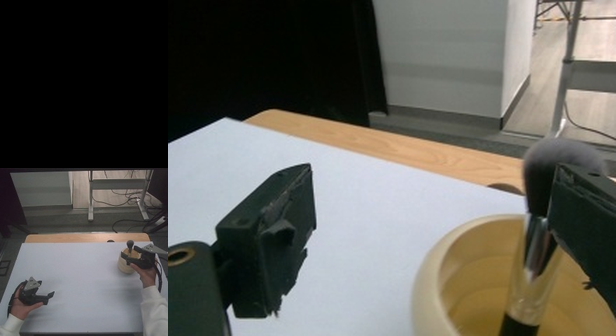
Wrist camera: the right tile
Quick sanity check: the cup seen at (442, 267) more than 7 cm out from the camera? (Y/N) Y
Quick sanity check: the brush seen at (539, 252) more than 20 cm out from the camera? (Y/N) N
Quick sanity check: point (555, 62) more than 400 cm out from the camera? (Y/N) N
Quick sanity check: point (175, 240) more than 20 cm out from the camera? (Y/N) Y
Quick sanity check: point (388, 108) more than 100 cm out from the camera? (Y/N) Y
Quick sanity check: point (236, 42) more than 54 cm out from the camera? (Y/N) Y
